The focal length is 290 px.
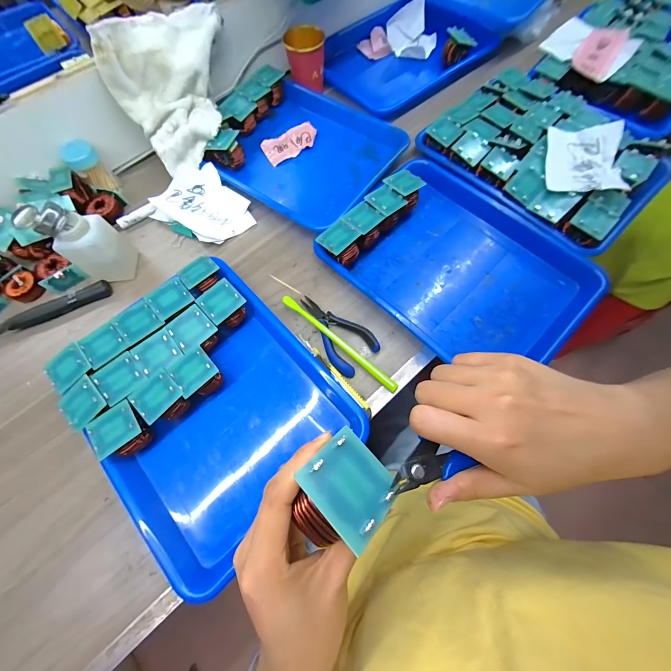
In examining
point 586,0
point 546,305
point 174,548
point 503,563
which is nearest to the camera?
point 503,563

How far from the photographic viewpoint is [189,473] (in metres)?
0.338

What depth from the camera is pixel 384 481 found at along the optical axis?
16.1 centimetres

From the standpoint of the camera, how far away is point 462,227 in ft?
1.479

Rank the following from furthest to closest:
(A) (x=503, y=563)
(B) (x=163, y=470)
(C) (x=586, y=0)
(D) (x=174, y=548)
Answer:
(C) (x=586, y=0)
(B) (x=163, y=470)
(D) (x=174, y=548)
(A) (x=503, y=563)

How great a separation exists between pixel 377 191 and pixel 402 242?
81mm

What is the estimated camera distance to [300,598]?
14.6 cm

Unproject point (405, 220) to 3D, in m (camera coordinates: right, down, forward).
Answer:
(0.109, -0.180, 0.455)

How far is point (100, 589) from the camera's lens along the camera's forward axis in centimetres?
30.4

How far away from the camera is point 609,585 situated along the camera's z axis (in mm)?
185

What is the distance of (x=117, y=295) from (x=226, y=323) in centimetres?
19.0

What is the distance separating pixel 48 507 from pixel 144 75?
58.9cm

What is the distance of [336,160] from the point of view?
51.9 centimetres

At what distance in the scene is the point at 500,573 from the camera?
215mm

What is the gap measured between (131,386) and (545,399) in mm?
389

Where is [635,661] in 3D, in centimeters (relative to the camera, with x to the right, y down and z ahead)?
(15.7, 17.1, 15.2)

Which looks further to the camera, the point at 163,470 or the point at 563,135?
the point at 563,135

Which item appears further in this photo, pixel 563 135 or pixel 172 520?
pixel 563 135

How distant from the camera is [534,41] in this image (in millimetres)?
658

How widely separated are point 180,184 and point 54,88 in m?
0.183

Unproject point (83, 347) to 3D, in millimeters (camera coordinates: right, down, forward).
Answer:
(-302, 14, 347)

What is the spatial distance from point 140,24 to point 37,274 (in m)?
0.391

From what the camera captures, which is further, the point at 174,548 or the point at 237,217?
the point at 237,217
